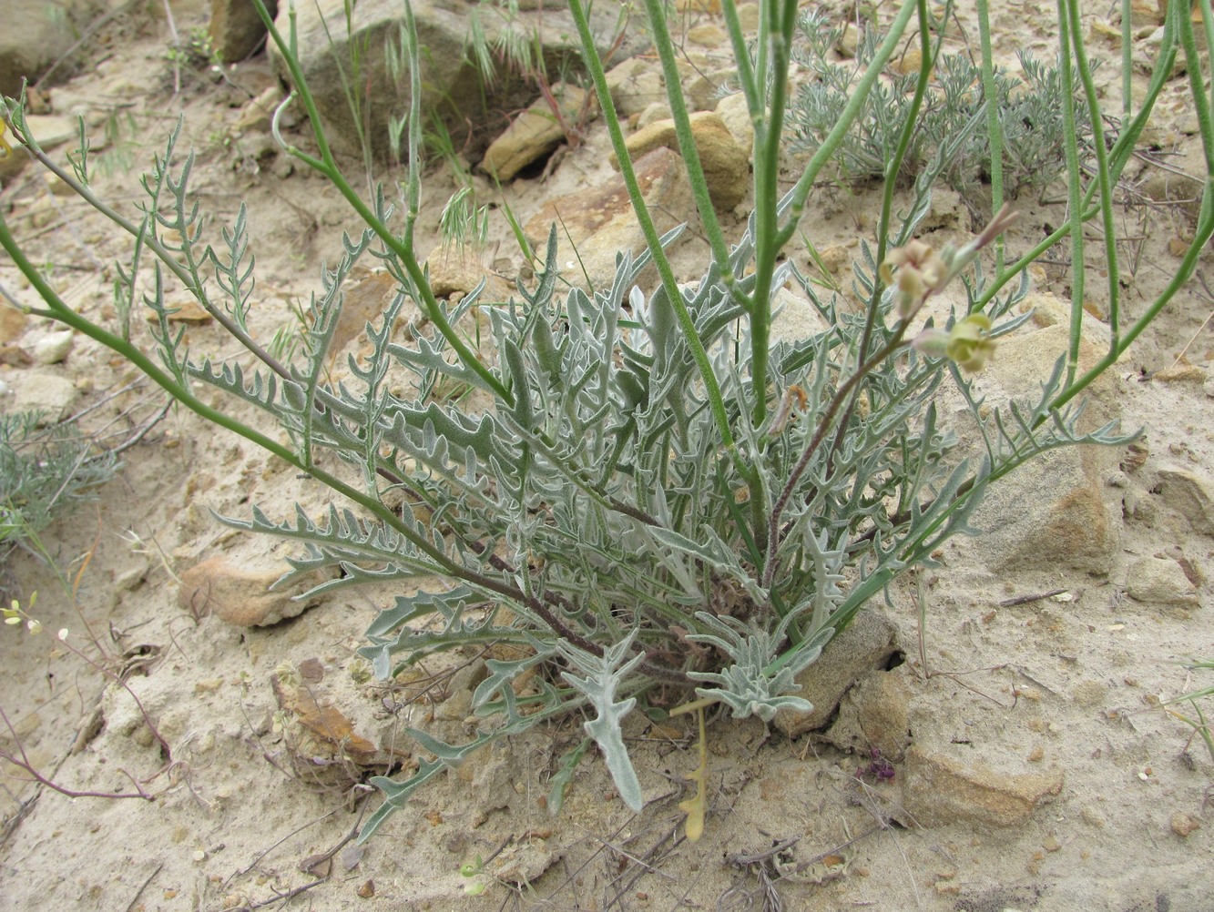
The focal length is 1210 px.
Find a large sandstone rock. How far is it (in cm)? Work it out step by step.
Position in the image: (1056, 479)
Edge pixels: (1045, 295), (1054, 569)
Size in the image = sqrt((1054 - 1045)^2 + (569 - 295)^2) = 274 px
Real size: about 13.5 cm
Depth = focal length * real size / size in the image = 1210 * 13.5 / 274 = 59.6 cm
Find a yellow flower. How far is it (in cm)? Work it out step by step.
Position in the image: (961, 342)
Edge pixels: (912, 345), (994, 341)
Size in the image = sqrt((994 - 912)^2 + (345 - 341)^2) = 82 px
Real size: about 2.3 cm
Depth = focal length * real size / size in the image = 1210 * 2.3 / 82 = 33.9 cm
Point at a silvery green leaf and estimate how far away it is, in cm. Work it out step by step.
Position in the image: (607, 707)
Edge pixels: (597, 656), (631, 809)
Size in the image = sqrt((631 - 597)^2 + (809 - 656)^2) = 157 px
Real size: about 5.3 cm
Depth = focal length * real size / size in the image = 1210 * 5.3 / 157 = 40.8 cm
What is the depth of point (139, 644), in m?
0.704
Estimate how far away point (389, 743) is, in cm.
58.6
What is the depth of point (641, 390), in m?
0.475
